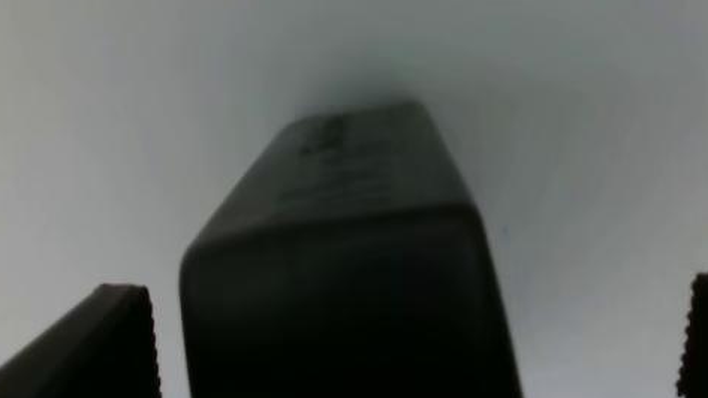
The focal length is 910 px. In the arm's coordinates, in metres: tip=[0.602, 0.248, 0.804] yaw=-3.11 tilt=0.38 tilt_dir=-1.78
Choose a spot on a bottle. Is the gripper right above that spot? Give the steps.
Bottle: pixel (348, 277)
Spot straight below the gripper: (423, 307)
Offset right in the image ≈ -0.011 m
Offset up in the image ≈ 0.009 m
Image right, in the arm's axes = (cos(yaw), sin(yaw)) = (cos(-3.11), sin(-3.11)) = (-1.000, -0.032)
Image up, in the arm's axes = (-sin(yaw), cos(yaw)) = (0.032, -1.000)
Move = offset right * image right + offset up * image up = -0.011 * (-1.000, -0.032) + 0.009 * (0.032, -1.000) = (0.011, -0.009) m
Goal = tip + move = (0.602, 0.248) + (0.011, -0.009) = (0.613, 0.239) m
Length of the move = sqrt(0.011^2 + (-0.009)^2) = 0.014 m
Lined up (within 0.02 m)? 0.014 < 0.02, so yes
